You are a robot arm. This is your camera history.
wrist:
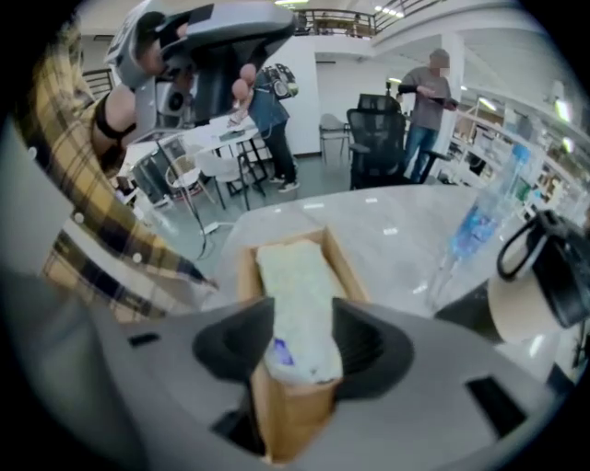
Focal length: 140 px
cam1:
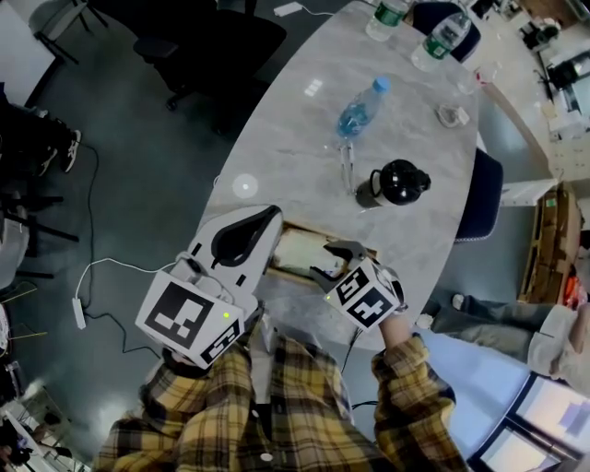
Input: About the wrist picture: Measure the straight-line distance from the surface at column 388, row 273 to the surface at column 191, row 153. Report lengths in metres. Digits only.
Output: 2.7
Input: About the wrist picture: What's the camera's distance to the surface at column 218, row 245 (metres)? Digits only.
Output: 1.4
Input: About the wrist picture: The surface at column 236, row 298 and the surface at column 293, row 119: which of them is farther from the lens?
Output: surface at column 293, row 119
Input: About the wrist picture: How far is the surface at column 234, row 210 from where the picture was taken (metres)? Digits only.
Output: 1.8
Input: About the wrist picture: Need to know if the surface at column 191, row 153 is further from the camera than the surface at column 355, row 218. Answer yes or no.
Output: Yes.
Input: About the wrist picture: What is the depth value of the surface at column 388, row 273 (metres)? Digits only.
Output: 0.2
